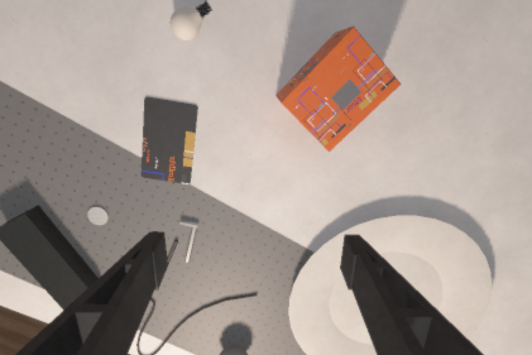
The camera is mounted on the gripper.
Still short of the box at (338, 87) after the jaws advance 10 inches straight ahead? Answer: No.
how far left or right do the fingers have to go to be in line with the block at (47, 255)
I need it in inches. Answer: left: 9.2
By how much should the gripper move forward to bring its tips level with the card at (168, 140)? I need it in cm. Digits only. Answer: 24.1
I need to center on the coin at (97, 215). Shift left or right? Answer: left
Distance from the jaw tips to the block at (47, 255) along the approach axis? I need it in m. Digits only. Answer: 0.212
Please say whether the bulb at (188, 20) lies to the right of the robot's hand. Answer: No.
